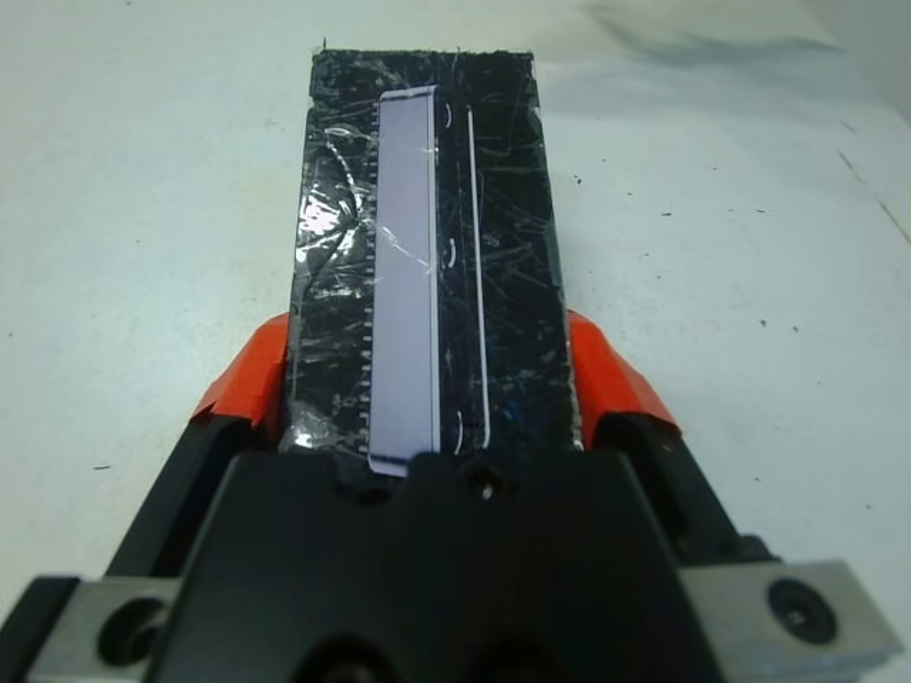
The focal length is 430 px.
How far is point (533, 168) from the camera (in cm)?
11.1
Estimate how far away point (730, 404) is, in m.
0.127
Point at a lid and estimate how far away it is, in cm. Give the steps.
Pixel: (426, 242)
Endpoints: (295, 269), (558, 271)
Size in the image = √((558 − 295)² + (271 − 269)²) = 263 px
Actual size ≈ 6.3 cm
Distance from the camera = focal length × actual size / size in the image = 430 × 6.3 / 263 = 10.3 cm
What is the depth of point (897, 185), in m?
0.184
